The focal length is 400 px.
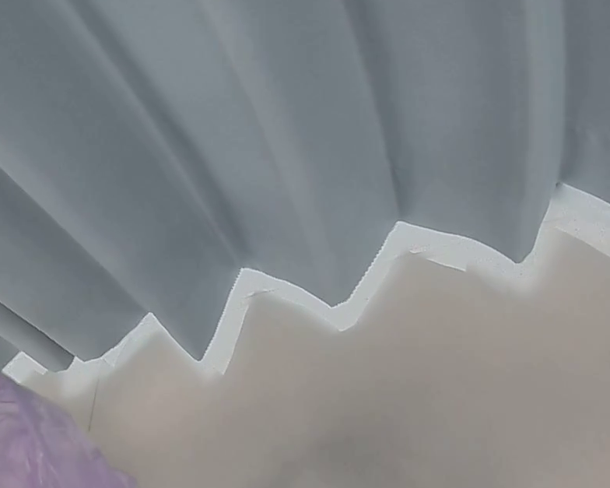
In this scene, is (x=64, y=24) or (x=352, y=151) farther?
(x=352, y=151)

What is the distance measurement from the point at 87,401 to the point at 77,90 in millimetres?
437

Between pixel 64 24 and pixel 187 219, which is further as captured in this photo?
pixel 187 219

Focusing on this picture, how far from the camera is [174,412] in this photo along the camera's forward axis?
0.449 m

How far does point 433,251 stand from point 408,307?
8.0 centimetres

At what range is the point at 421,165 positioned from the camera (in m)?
0.463

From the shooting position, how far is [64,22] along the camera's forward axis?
27.7 centimetres

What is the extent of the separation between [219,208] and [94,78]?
19.4 centimetres

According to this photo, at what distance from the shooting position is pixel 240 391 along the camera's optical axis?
44.8cm

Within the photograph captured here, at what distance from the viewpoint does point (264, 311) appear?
0.513 metres

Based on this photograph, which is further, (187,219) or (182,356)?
(182,356)

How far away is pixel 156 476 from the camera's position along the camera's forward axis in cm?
39.6

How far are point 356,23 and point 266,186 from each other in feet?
0.549

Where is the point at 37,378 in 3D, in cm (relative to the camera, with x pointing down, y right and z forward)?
(22.1, -45.3, 55.9)

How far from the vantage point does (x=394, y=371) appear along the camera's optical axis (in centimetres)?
41.7

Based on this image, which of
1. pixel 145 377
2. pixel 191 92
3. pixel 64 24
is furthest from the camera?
pixel 145 377

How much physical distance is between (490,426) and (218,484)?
281 mm

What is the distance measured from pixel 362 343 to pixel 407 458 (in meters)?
0.132

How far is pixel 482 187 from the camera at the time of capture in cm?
43.7

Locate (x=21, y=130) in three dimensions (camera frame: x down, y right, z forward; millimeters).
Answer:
(-99, -201, 255)

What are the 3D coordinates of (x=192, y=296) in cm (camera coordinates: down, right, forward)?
(5.6, -12.2, 43.3)

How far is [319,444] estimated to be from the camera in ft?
1.266

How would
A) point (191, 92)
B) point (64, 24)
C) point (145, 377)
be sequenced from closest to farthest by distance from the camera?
1. point (64, 24)
2. point (191, 92)
3. point (145, 377)
